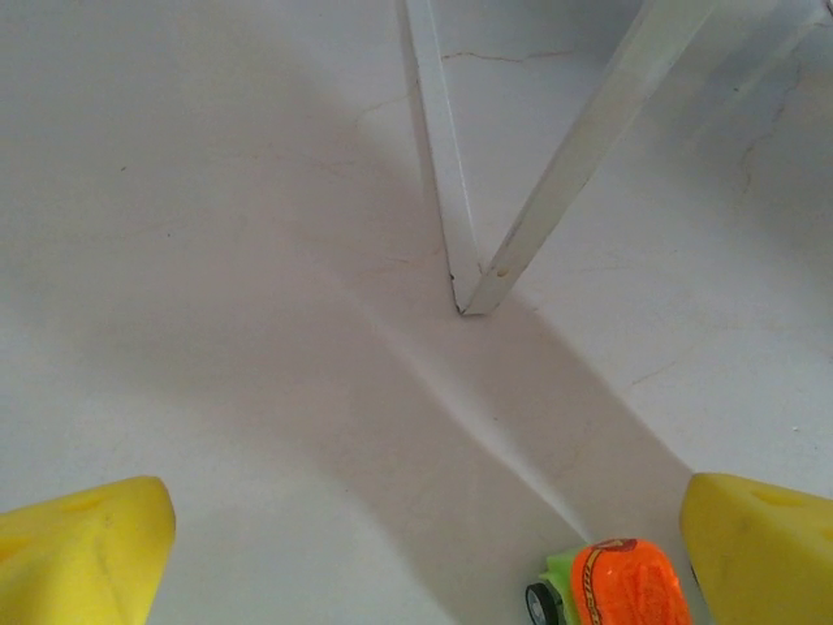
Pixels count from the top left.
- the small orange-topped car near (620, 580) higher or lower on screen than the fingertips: lower
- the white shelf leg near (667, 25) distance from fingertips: 9.1 cm
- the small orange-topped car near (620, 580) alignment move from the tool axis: right by 4.9 cm, down by 4.3 cm
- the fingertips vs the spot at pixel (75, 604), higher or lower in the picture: higher
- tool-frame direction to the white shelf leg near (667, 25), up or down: up
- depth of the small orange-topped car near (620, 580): 12.6 cm
